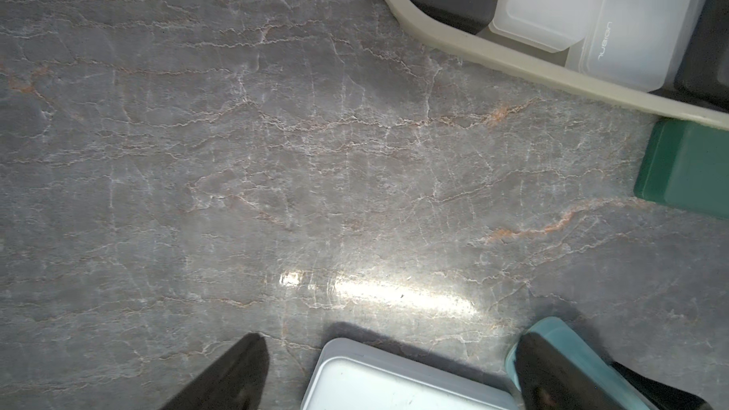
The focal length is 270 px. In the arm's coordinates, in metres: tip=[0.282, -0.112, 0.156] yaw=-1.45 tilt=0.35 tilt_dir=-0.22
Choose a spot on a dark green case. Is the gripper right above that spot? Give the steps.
Dark green case: at (704, 167)
Going straight down, the gripper lands at: (366, 231)
Offset right in the picture ≈ 0.281 m
Offset up in the picture ≈ 0.050 m
Picture right, in the arm's axes = (cos(yaw), sin(yaw)) = (cos(-1.45), sin(-1.45)) = (0.121, -0.993)
Picture up, in the arm's axes = (-sin(yaw), cos(yaw)) = (0.993, 0.121)
Move = offset right · picture right + offset up · picture up = 0.281 · (0.121, -0.993) + 0.050 · (0.993, 0.121) = (0.084, -0.273) m
New position = tip + move = (0.282, -0.112) + (0.084, -0.273) = (0.366, -0.385) m
Distance to move = √(0.084² + (-0.273)²) = 0.286 m
Lined up (within 0.02 m)? 0.286 ≥ 0.02, so no
